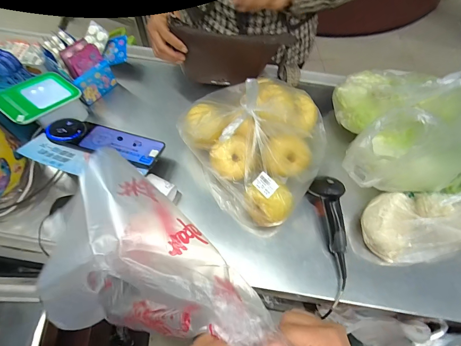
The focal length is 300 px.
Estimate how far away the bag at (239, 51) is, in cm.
65.3
